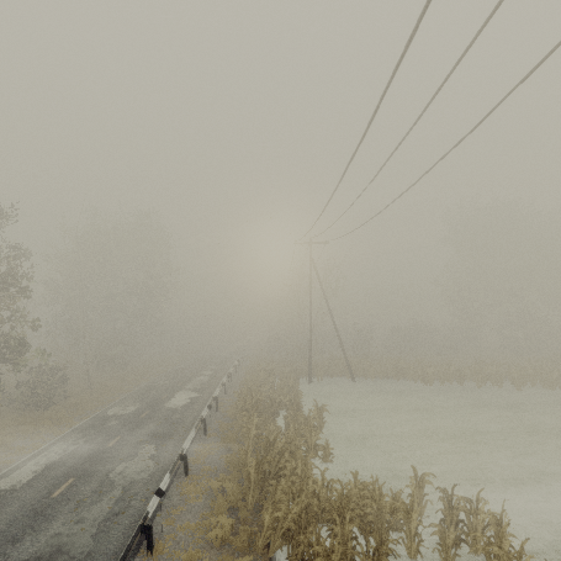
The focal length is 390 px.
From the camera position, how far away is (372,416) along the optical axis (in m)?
24.1

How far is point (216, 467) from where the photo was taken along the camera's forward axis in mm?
15121

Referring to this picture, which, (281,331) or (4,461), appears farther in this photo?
(281,331)

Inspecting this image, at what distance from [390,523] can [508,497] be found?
5.60 meters

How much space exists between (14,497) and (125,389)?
21732 mm

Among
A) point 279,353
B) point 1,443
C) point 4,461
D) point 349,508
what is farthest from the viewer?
point 279,353

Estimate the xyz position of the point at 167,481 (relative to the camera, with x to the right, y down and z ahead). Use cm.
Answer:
(-383, 680, 1239)

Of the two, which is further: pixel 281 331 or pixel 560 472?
pixel 281 331

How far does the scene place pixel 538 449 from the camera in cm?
1785

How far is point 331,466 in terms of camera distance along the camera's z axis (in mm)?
16604

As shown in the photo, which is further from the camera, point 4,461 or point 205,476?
point 4,461

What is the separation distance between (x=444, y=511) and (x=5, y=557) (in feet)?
38.1

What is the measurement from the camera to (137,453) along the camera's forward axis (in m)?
16.6

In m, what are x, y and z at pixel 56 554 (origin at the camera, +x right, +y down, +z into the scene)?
(-5.89, 7.20, 9.27)

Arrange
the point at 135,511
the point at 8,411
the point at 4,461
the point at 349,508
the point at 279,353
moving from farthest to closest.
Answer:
1. the point at 279,353
2. the point at 8,411
3. the point at 4,461
4. the point at 135,511
5. the point at 349,508

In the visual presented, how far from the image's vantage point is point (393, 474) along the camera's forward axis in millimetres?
15718

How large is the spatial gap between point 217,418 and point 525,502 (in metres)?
15.4
